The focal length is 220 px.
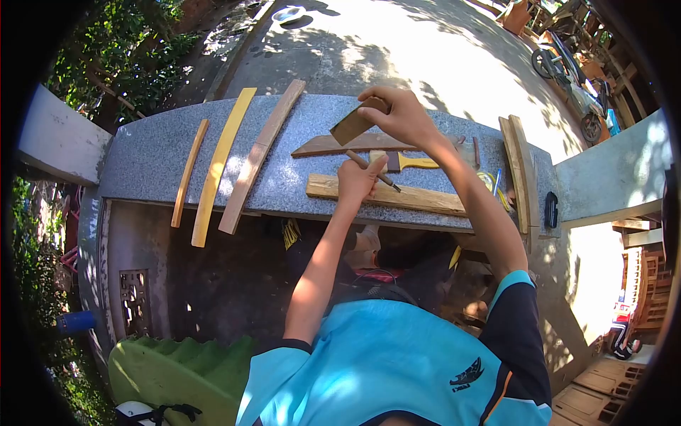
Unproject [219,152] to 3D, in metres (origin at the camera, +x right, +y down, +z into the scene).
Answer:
(-0.307, -0.166, 0.453)

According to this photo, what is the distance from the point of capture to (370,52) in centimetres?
162.0

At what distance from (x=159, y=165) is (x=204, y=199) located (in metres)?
0.245

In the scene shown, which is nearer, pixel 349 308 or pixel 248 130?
pixel 349 308

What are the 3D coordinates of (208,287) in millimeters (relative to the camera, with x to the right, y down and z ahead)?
(-778, 384, 1027)

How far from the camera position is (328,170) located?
454 mm

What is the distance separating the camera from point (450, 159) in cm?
23.8

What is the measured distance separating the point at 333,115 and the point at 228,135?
0.866 feet

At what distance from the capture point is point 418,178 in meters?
0.459

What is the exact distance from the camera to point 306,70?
1543mm

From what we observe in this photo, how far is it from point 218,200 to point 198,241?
107 millimetres

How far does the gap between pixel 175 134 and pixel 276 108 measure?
342 mm

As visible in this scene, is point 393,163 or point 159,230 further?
point 159,230

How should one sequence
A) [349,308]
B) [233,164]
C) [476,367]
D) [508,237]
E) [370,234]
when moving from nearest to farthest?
1. [476,367]
2. [508,237]
3. [349,308]
4. [233,164]
5. [370,234]

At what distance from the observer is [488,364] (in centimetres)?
15.4

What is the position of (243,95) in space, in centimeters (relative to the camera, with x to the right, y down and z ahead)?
(-27.4, -33.7, 47.5)

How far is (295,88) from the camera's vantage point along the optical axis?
1.512 feet

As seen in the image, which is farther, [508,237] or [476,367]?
[508,237]

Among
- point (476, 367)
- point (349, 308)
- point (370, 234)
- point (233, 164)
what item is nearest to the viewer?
point (476, 367)

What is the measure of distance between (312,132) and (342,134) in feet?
0.499

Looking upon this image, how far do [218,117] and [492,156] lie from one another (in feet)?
2.485

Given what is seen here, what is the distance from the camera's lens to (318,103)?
0.480 m

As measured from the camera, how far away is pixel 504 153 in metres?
0.488
